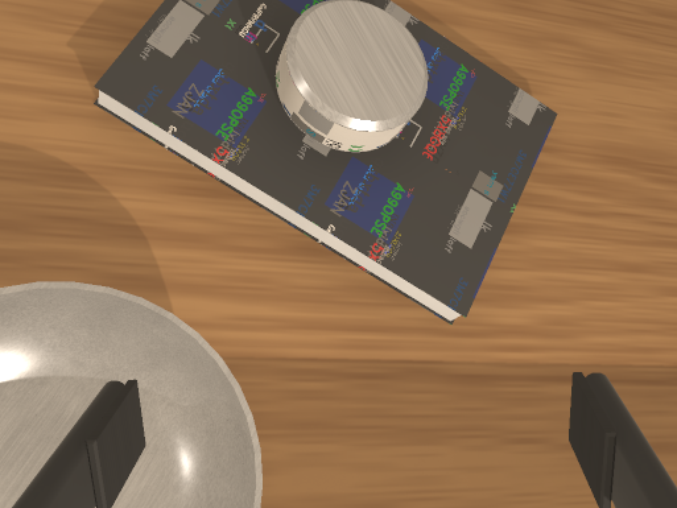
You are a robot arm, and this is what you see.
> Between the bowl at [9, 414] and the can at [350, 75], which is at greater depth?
can
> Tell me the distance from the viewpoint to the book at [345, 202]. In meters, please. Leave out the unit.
0.439
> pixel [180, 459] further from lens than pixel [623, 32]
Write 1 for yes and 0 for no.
0
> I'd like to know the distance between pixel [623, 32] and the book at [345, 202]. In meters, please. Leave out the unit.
0.293
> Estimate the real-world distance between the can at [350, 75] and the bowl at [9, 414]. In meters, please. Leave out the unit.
0.247
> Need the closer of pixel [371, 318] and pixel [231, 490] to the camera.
pixel [231, 490]
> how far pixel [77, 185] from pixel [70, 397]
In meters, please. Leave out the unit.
0.115
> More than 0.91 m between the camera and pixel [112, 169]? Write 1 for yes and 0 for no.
0
